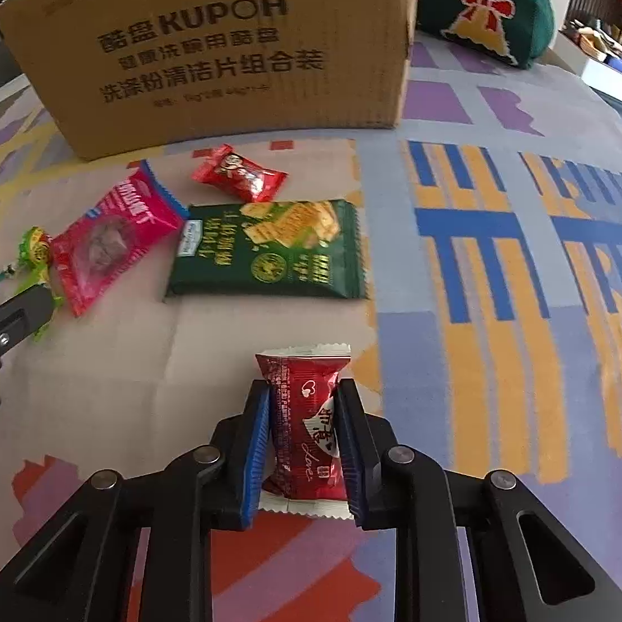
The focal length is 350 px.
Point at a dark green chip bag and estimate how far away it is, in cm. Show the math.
Location: (270, 248)
Endpoints: (178, 245), (359, 249)
Apparent size = sqrt((359 - 178)^2 + (249 - 245)^2) = 181 px
Actual size ≈ 8.3 cm
Depth = focal length * actual size / apparent size = 350 * 8.3 / 181 = 16.0 cm
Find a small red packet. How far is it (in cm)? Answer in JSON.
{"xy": [227, 170], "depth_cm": 16.3}
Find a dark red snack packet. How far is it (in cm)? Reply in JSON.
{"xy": [302, 376], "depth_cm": 11.0}
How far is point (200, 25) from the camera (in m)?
0.126
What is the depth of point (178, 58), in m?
0.143
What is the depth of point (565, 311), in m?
0.133
